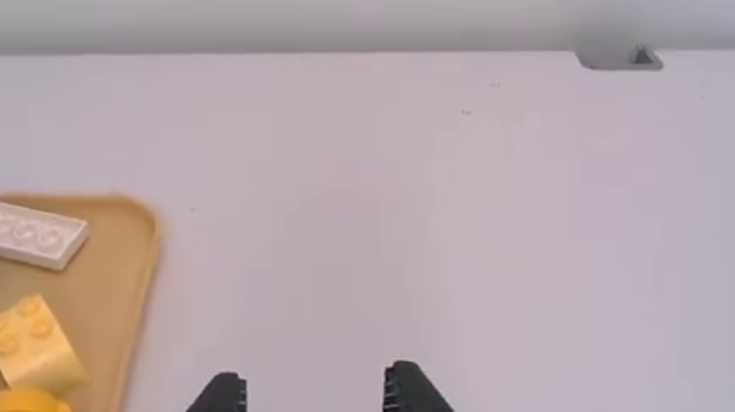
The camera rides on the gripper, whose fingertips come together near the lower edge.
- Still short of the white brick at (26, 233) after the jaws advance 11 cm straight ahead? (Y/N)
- Y.
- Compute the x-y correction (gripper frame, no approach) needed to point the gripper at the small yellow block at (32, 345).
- Left by 135 mm and down by 143 mm.
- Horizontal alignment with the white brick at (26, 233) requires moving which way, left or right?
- Left.
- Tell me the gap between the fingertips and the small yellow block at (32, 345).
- About 263 mm.
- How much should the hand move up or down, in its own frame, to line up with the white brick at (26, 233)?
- Down by 133 mm.
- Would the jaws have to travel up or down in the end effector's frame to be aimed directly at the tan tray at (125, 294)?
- Down.
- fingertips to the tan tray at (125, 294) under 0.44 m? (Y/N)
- Y.
